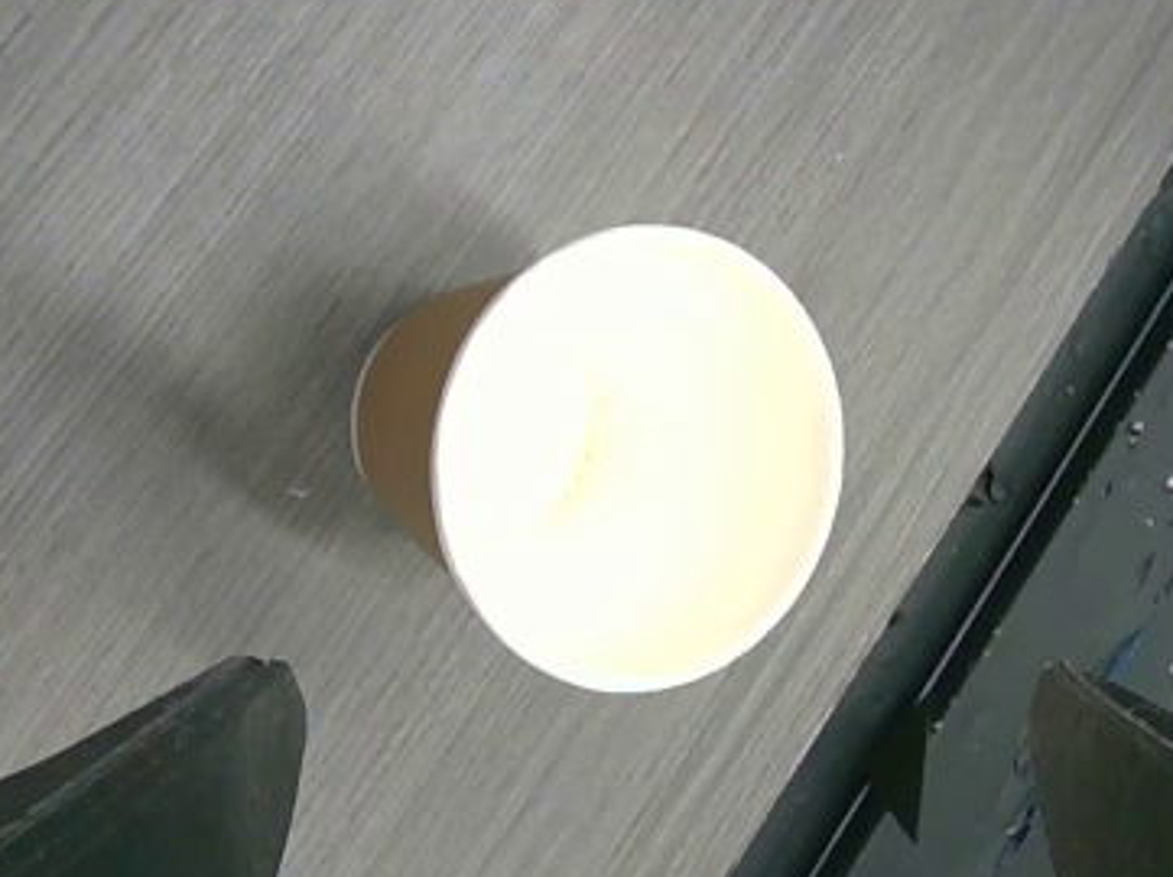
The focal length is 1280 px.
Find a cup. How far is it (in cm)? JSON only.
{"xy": [599, 430], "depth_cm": 33.1}
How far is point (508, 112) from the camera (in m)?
0.309
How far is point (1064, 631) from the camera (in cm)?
44.3
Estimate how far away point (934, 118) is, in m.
0.377
